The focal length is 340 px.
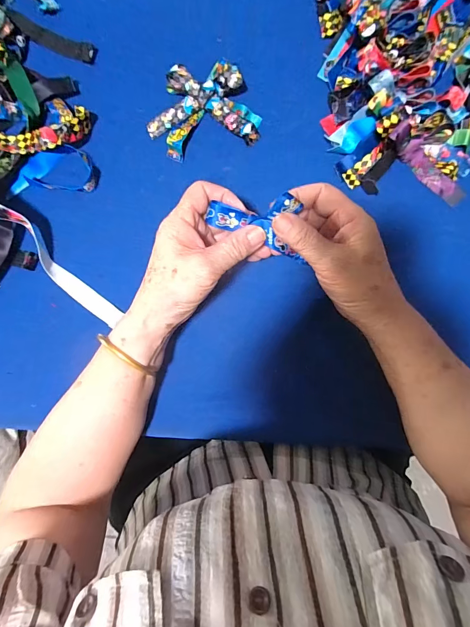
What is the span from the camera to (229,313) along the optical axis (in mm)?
372

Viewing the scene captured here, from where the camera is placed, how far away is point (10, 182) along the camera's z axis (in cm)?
39.1

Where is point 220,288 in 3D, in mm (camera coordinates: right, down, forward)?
(-15, -27, 372)

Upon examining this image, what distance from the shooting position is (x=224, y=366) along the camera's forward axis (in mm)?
372

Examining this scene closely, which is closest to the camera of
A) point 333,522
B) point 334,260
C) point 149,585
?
point 149,585

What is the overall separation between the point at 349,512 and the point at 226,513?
8.0cm

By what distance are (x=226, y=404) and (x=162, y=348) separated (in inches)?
3.83

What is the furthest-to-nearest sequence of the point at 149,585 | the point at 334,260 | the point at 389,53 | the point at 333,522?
the point at 389,53, the point at 334,260, the point at 333,522, the point at 149,585

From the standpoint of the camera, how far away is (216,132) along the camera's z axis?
0.385 m

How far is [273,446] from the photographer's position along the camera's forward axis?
1.264ft

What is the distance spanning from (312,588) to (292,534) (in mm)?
28

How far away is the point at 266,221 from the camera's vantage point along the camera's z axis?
303 millimetres

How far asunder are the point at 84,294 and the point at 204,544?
28.3 centimetres

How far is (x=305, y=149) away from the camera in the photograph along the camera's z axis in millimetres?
380

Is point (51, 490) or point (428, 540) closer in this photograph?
point (428, 540)

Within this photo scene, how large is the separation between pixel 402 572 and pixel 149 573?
14.0 centimetres

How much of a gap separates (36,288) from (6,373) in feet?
0.323

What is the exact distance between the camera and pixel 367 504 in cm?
22.8

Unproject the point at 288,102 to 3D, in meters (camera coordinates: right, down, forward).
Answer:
(0.062, -0.242, 0.391)

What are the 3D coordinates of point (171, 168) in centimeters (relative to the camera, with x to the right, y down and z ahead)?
(-7.3, -16.6, 38.8)

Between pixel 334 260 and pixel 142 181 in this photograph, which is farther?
pixel 142 181

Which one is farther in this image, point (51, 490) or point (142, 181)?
point (142, 181)

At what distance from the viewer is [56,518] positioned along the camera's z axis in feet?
0.959
